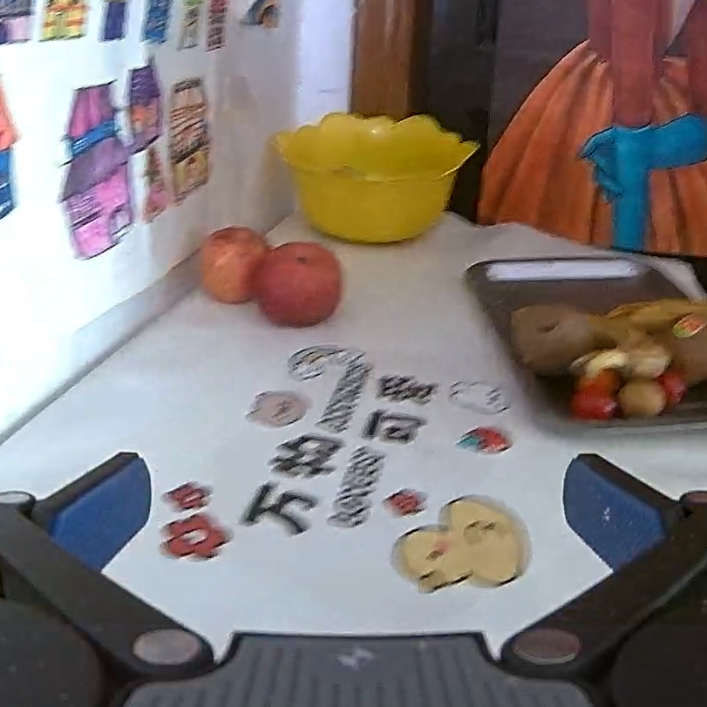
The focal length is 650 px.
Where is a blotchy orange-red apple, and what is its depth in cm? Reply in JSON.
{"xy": [297, 277], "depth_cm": 48.7}
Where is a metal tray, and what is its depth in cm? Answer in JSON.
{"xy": [593, 285], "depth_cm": 61.0}
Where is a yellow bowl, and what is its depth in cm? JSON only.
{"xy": [370, 199], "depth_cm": 65.1}
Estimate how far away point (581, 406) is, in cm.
39.0
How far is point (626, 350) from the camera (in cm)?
37.7
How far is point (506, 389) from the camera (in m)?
0.433
